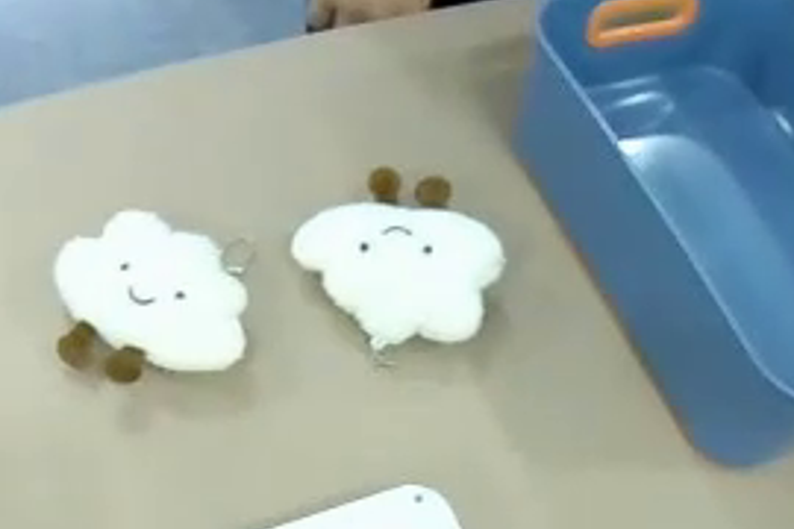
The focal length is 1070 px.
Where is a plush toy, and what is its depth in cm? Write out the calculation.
Location: (407, 265)
Edges: (354, 202), (472, 334)
Size in pixels = √((472 - 354)² + (334 - 202)²) = 177 px
Actual size ≈ 9.3 cm
Distance from the camera = focal length × actual size / size in pixels = 1070 × 9.3 / 177 = 56.2 cm
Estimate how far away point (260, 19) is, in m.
1.855
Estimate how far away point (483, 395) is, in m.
0.553
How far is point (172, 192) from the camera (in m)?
0.583
